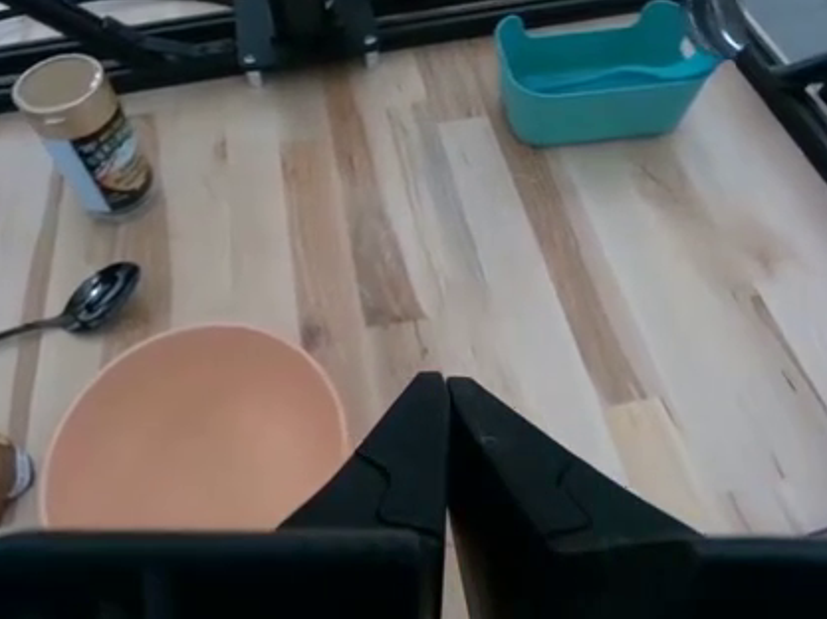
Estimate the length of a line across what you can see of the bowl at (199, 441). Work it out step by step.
Physical size ≈ 14.4 cm
Opposite edges: (58, 427), (344, 427)
Apparent size = 344 - 58 = 286 px
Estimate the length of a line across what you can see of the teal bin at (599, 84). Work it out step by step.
Physical size ≈ 15.7 cm
Opposite edges: (502, 85), (719, 61)
Apparent size = √((719 - 502)² + (85 - 61)²) = 218 px
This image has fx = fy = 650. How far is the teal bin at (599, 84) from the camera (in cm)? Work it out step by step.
Distance from the camera = focal length · physical size / apparent size = 650 · 15.7 / 218 = 46.8 cm
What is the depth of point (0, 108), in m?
0.573
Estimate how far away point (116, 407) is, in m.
0.345
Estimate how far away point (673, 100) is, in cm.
47.8
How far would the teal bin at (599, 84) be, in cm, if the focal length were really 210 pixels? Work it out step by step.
Distance from the camera = focal length · physical size / apparent size = 210 · 15.7 / 218 = 15.1 cm
